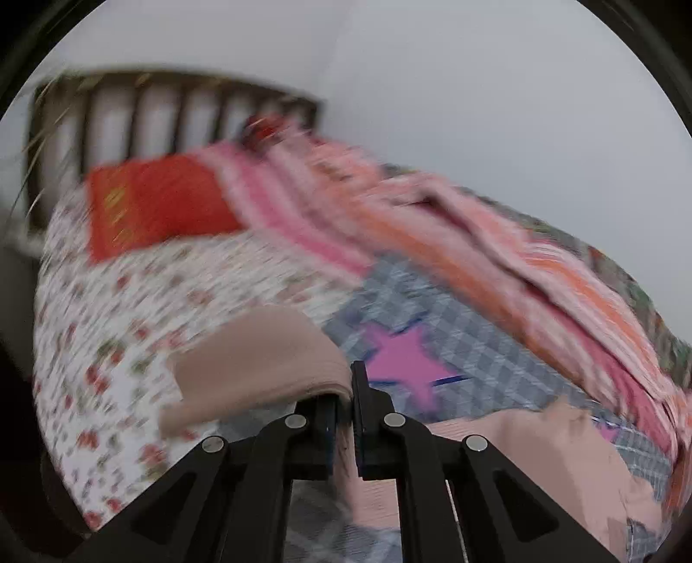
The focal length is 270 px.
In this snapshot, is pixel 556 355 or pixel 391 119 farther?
pixel 391 119

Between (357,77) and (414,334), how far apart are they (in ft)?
2.911

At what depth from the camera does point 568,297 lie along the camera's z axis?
0.325 meters

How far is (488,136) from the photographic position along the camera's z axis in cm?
54.0

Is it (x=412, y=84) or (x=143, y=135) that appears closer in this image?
(x=143, y=135)

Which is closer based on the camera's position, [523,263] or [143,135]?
[523,263]

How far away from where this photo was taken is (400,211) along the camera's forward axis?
0.467m

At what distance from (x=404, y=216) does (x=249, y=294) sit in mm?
304

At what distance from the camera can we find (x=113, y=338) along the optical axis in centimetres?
20.4

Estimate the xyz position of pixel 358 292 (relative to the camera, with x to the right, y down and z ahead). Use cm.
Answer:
(2.5, -1.2, 40.8)

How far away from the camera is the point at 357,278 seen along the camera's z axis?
16.97 inches

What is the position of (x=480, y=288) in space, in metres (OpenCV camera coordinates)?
(0.231, -0.020, 0.401)

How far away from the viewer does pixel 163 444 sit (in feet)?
0.501

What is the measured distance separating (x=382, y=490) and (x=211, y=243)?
1.458 ft

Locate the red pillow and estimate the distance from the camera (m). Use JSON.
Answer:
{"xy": [160, 208], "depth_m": 0.375}

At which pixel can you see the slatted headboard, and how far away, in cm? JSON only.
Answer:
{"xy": [152, 113], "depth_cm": 39.7}

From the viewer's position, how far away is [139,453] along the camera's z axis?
0.452 feet

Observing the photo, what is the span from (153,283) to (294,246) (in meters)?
0.263

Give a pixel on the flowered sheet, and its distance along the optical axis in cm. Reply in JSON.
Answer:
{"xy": [130, 338], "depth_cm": 21.3}

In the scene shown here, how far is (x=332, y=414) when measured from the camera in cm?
7.9
